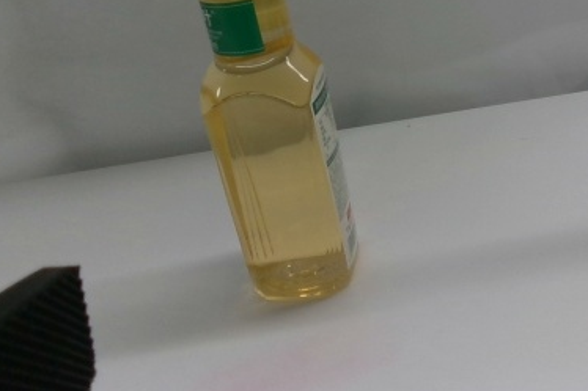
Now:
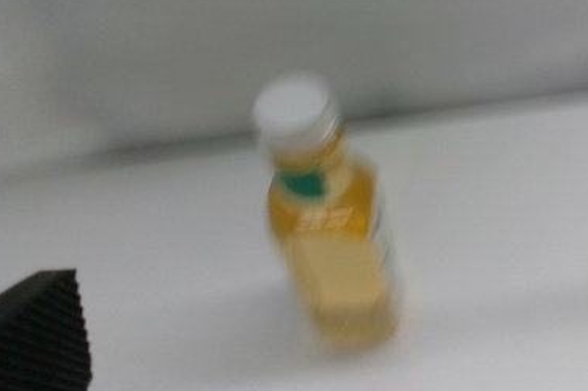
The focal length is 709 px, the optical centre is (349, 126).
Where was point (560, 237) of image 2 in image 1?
[534, 198]
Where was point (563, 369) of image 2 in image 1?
[540, 304]
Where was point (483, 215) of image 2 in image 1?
[451, 187]
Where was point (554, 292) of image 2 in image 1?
[528, 241]
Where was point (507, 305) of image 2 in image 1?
[475, 255]
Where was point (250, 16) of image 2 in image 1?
hidden
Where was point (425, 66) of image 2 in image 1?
[393, 76]
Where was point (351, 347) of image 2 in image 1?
[297, 302]
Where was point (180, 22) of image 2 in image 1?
[145, 13]
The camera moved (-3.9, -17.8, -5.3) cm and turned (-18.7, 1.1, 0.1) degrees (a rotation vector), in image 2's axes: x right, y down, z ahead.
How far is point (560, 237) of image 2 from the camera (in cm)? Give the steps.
Same point in image 1: (534, 198)
Lens distortion: small
Without the rotation = (534, 198) rotated by (18.7, -1.1, -0.1) degrees = (523, -37)
Parallax in y = -37 - 237 = -274 px
Pixels from centre = -37 - 126 = -163 px
Depth = (focal length * move down - pixels from centre * move ahead) / parallax = (709 * (-17.8) - (-163) * (-5.3)) / (-274) = (-12620.2 - 863.9) / (-274) = -13484.1 / (-274) = 49.2 cm
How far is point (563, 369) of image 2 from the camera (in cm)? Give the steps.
Same point in image 1: (540, 304)
Lens distortion: small
Without the rotation = (540, 304) rotated by (18.7, -1.1, -0.1) degrees = (521, 68)
Parallax in y = 68 - 369 = -301 px
Pixels from centre = 68 - 126 = -58 px
Depth = (focal length * move down - pixels from centre * move ahead) / parallax = (709 * (-17.8) - (-58) * (-5.3)) / (-301) = (-12620.2 - 307.4) / (-301) = -12927.6 / (-301) = 42.9 cm
